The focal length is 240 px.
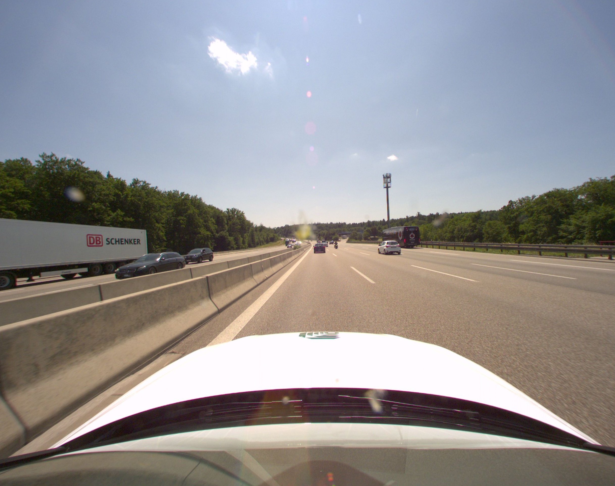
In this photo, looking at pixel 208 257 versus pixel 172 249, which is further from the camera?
pixel 172 249

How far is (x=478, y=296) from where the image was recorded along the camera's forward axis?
21.9ft

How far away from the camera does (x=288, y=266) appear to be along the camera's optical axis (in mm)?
17777

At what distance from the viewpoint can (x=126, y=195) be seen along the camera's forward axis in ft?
203

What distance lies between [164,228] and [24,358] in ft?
282

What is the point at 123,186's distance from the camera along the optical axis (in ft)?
207

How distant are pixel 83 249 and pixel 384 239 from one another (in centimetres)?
4391

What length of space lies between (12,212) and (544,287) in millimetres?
79948

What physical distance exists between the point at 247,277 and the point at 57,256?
56.3 ft

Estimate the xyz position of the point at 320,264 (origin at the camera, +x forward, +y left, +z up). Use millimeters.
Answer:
(18718, -1053, -1616)

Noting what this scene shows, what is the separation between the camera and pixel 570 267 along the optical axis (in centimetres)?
1223

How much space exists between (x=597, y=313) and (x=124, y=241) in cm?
2901

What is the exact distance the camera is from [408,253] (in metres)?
28.8

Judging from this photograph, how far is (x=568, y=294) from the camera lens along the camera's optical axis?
6512 mm

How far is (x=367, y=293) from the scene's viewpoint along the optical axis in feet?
24.8

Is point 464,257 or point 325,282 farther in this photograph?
point 464,257

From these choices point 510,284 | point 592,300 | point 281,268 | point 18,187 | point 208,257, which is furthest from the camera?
point 18,187

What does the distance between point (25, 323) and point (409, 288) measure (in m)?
8.75

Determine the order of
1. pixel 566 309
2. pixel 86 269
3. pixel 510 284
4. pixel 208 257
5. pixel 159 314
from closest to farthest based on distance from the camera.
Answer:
pixel 159 314 → pixel 566 309 → pixel 510 284 → pixel 86 269 → pixel 208 257

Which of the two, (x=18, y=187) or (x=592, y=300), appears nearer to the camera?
(x=592, y=300)

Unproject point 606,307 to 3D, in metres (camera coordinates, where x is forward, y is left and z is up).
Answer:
(5.24, -6.66, -1.42)

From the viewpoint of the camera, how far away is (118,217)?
5856 cm

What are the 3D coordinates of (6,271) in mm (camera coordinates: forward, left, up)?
(14373, 16847, -1558)
